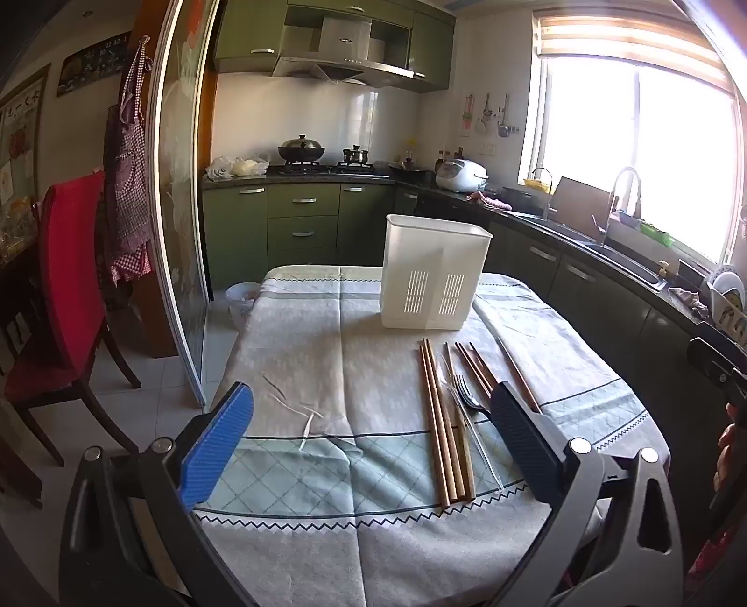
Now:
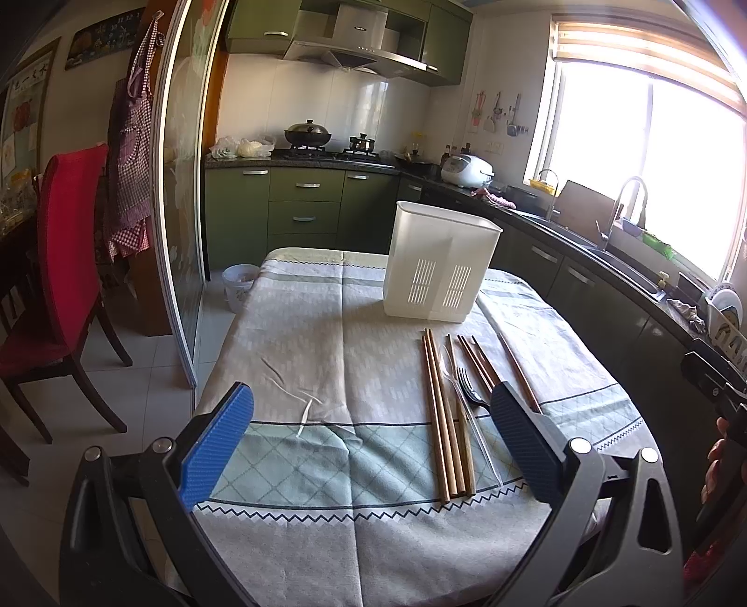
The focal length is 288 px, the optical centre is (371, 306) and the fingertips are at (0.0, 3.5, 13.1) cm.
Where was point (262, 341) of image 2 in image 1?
[264, 359]
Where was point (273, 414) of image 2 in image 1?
[276, 429]
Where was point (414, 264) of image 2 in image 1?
[407, 276]
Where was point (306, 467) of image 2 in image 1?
[309, 478]
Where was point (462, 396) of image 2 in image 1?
[460, 403]
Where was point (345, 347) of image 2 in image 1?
[344, 361]
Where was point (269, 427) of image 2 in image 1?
[272, 442]
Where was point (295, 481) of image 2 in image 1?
[298, 492]
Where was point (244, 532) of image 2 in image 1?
[251, 542]
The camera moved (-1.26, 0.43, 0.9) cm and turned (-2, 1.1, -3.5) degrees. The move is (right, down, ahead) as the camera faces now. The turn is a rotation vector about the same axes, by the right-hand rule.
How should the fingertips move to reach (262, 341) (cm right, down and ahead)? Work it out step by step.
In image 1: (264, 359)
Lens distortion: small
Without the rotation = (264, 359) rotated by (2, -1.1, 3.5) degrees = (256, 342)
Parallax in x = 256 - 262 = -6 px, too small to triangulate
Depth: about 33.3 cm
Right of the camera: about -13.3 cm
Down from the camera: about 4.3 cm
Offset = (right, down, depth) - fingertips = (-13.3, 4.3, 33.3) - (0.0, 3.5, 13.1) = (-13.3, 0.8, 20.2) cm
Between the fingers? no
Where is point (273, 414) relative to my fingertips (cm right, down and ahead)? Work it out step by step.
In image 1: (276, 429)
Lens distortion: too large to triangulate
Depth: about 25.0 cm
Right of the camera: about -9.3 cm
Down from the camera: about 10.4 cm
Offset = (right, down, depth) - fingertips = (-9.3, 10.4, 25.0) - (0.0, 3.5, 13.1) = (-9.3, 6.9, 11.9) cm
Between the fingers? no
